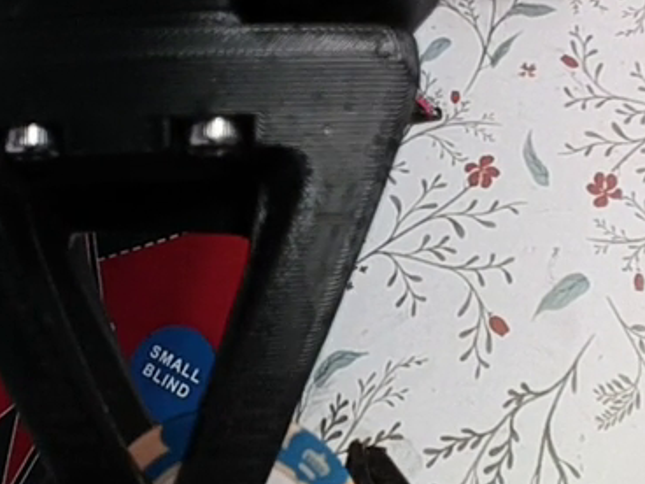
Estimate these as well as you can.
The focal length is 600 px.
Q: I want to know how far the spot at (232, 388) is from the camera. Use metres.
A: 0.071 metres
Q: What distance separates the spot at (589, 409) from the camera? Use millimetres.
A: 237 millimetres
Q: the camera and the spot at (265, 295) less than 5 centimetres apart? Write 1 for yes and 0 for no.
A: 0
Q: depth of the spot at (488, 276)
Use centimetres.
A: 27.1 centimetres
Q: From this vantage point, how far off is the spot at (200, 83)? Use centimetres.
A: 6.0 centimetres
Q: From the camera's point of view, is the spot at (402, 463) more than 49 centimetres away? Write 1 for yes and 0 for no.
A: 0
